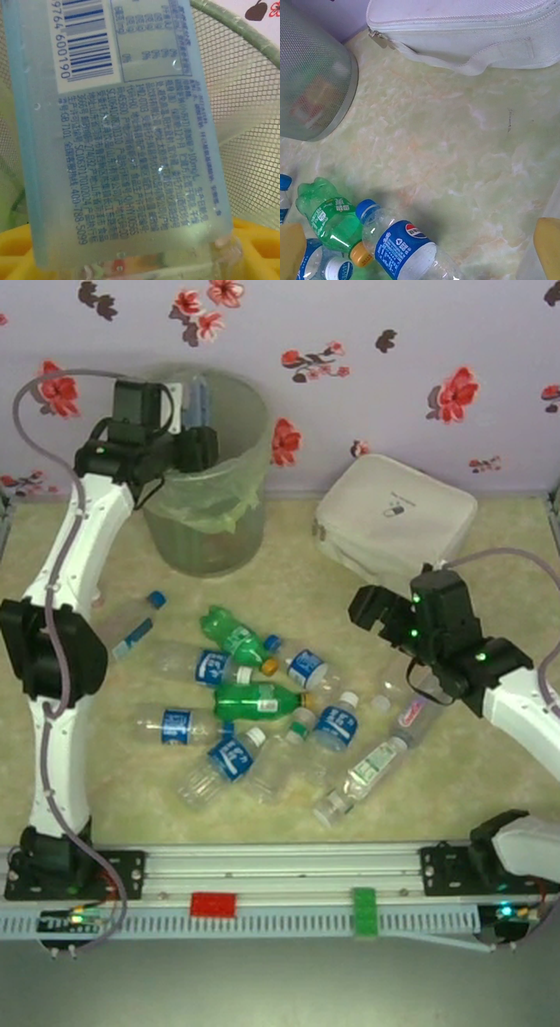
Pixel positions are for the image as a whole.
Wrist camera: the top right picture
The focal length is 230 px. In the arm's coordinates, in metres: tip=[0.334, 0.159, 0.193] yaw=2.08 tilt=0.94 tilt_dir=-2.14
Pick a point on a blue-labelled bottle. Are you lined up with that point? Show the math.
Blue-labelled bottle: at (401, 248)
Where the gripper would land if it went straight down: (515, 227)
Error right in the image: about -0.102 m
Error up in the image: about -0.018 m
Image right, in the arm's axes = (cos(yaw), sin(yaw)) = (cos(2.08), sin(2.08)) = (-0.487, 0.873)
Image up, in the arm's axes = (-sin(yaw), cos(yaw)) = (-0.873, -0.487)
Move = error right * image right + error up * image up = -0.102 * (-0.487, 0.873) + (-0.018) * (-0.873, -0.487) = (0.065, -0.080) m
Goal = tip + move = (0.334, 0.159) + (0.065, -0.080) = (0.399, 0.079) m
Distance to move = sqrt(0.065^2 + (-0.080)^2) = 0.103 m
Lined up (within 0.02 m)? 0.103 >= 0.02, so no
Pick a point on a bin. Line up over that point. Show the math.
Bin: at (295, 71)
Where the gripper would land if it went straight down: (515, 227)
Error right in the image: about -0.236 m
Error up in the image: about 0.214 m
Image right, in the arm's axes = (cos(yaw), sin(yaw)) = (cos(2.08), sin(2.08)) = (-0.487, 0.873)
Image up, in the arm's axes = (-sin(yaw), cos(yaw)) = (-0.873, -0.487)
Move = error right * image right + error up * image up = -0.236 * (-0.487, 0.873) + 0.214 * (-0.873, -0.487) = (-0.072, -0.310) m
Goal = tip + move = (0.334, 0.159) + (-0.072, -0.310) = (0.262, -0.151) m
Distance to move = sqrt((-0.072)^2 + (-0.310)^2) = 0.318 m
Already lined up (within 0.02 m)? 0.318 >= 0.02, so no
